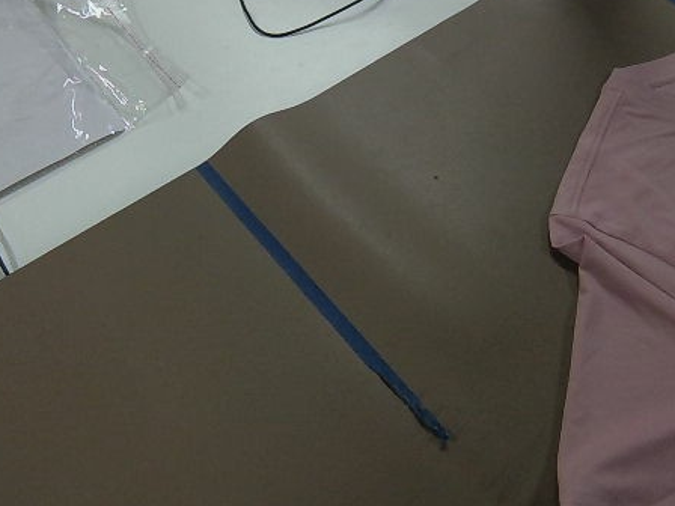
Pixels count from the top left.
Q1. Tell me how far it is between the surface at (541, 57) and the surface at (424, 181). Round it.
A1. 6 in

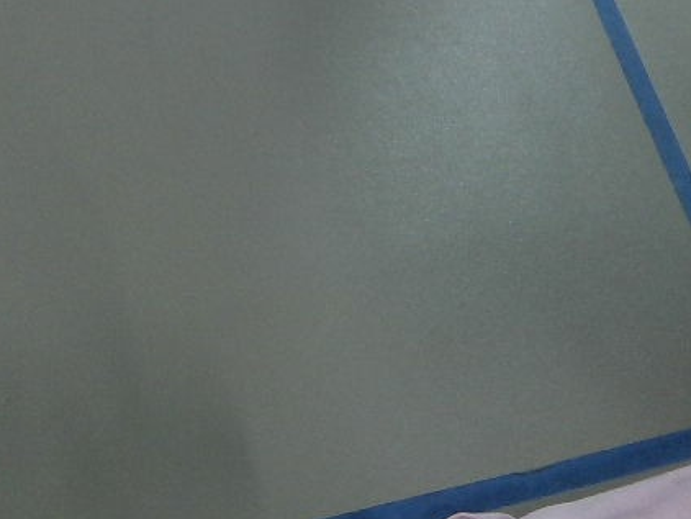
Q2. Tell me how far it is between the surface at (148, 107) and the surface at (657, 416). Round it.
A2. 9 in

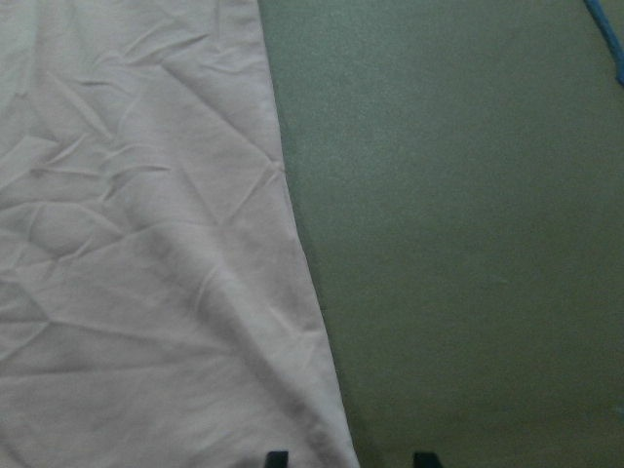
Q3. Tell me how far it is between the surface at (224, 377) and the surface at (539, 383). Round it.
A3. 5 in

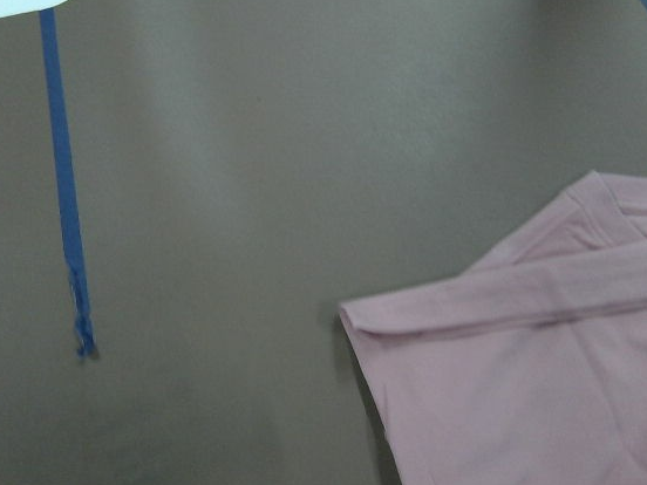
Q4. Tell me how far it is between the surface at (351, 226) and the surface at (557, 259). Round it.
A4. 4 in

